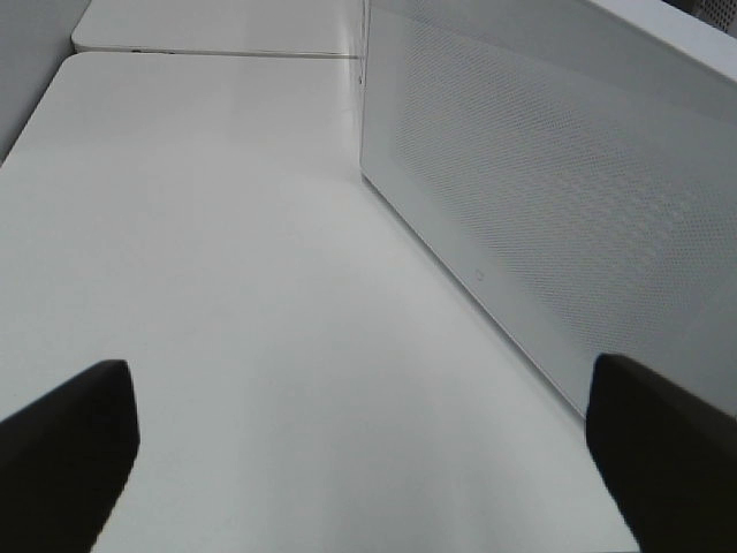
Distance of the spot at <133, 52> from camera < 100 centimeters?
yep
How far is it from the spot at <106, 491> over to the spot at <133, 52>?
They're about 67.6 centimeters apart.
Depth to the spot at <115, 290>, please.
44.0 centimeters from the camera.
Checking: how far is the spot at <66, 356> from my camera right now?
Somewhere near 40.1 centimeters.
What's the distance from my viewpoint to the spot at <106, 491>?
Depth: 10.7 centimeters.
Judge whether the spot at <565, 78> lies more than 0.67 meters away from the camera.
nope
